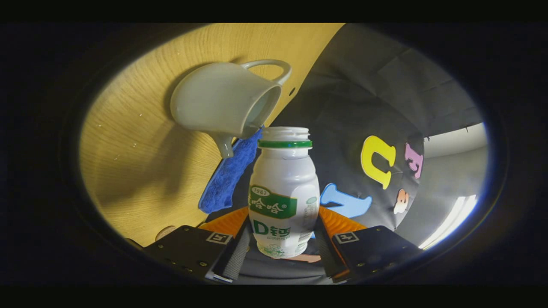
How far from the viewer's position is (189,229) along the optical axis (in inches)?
2.64

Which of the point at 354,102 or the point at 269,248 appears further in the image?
the point at 354,102

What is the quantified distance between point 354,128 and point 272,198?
1.925 feet

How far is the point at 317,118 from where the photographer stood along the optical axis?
50.8cm

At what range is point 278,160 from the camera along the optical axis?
0.291 ft

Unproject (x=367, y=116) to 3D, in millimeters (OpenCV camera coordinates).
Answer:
(473, -271, 469)

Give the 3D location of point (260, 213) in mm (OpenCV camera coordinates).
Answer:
(-11, 45, 96)

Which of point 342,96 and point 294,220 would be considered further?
point 342,96

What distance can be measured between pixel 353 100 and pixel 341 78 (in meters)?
0.171

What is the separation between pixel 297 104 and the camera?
1.689ft

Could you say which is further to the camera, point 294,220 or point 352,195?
point 352,195

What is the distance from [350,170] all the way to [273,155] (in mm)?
536

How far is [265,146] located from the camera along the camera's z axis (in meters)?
0.090

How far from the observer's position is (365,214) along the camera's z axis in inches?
19.11

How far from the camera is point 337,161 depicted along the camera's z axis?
508 mm

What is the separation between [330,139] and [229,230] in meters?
0.535

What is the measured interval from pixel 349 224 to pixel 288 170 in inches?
3.13

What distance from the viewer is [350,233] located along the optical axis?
0.067m

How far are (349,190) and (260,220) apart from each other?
0.535 meters

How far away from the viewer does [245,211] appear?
126 mm

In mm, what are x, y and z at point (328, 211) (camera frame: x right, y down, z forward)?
(56, 56, 118)
